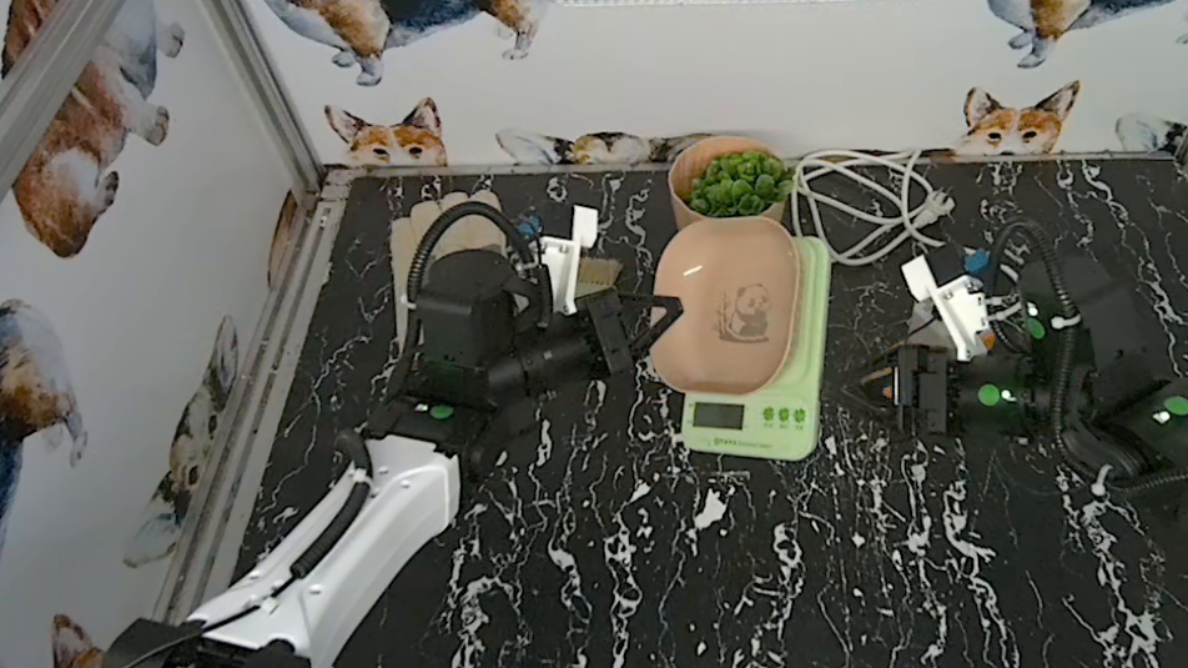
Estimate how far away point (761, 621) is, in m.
0.87
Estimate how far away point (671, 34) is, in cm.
113.2
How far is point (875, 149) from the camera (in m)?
1.27
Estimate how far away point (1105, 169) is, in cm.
124.8
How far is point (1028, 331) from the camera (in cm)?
62.5
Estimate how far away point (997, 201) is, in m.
1.21
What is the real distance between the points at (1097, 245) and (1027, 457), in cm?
32.3
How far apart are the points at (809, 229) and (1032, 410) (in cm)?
54.0
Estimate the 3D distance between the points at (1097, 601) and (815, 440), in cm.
36.4
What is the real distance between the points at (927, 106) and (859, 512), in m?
0.55
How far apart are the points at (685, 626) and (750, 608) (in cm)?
6.3
